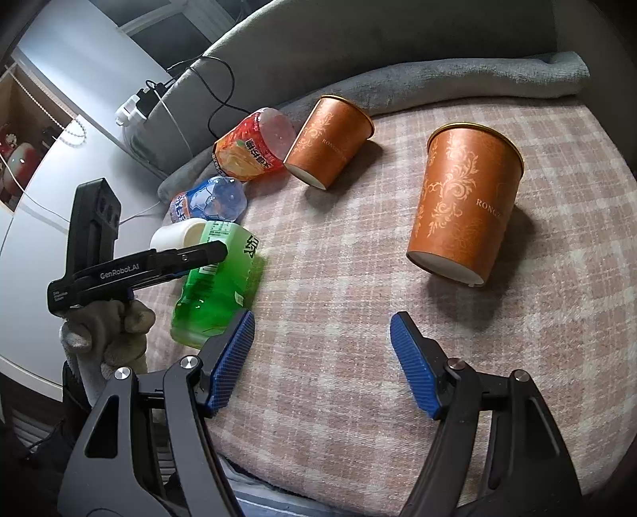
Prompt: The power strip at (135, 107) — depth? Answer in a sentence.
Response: The power strip at (135, 107) appears at a camera distance of 34.0 cm.

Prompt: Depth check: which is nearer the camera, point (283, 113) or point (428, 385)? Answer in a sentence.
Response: Of point (283, 113) and point (428, 385), the camera is closer to point (428, 385).

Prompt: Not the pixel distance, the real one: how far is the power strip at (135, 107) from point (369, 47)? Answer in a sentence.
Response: The Euclidean distance from the power strip at (135, 107) to point (369, 47) measures 46.8 cm.

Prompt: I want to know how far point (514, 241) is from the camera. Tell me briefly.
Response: The camera depth at point (514, 241) is 13.3 cm.

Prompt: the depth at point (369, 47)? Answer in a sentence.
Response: Relative to the camera, point (369, 47) sits at a depth of 22.4 cm.

